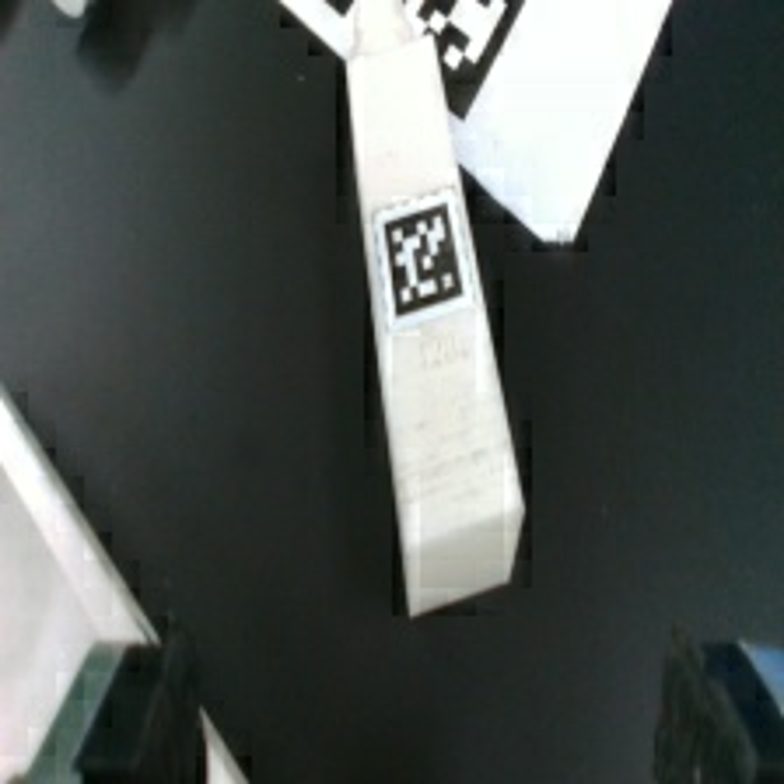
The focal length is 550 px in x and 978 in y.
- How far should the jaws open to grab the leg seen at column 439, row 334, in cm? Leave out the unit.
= 3
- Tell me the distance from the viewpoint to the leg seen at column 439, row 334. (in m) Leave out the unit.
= 0.15
